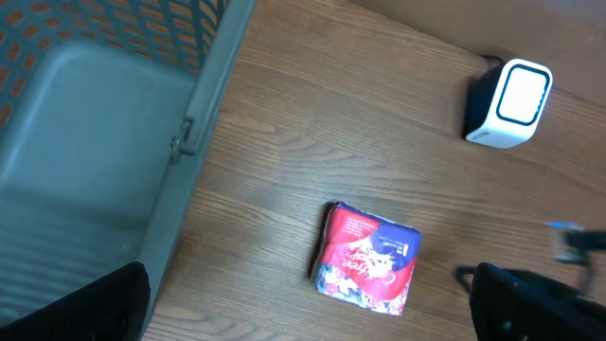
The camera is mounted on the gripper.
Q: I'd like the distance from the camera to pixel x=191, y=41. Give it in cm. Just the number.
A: 35.6
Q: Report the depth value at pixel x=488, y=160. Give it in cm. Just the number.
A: 53.4
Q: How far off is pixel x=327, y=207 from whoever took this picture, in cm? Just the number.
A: 47.2
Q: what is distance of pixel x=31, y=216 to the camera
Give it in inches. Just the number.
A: 15.2
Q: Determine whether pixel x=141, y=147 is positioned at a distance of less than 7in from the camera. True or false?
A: False.
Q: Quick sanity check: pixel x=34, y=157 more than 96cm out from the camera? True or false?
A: False.
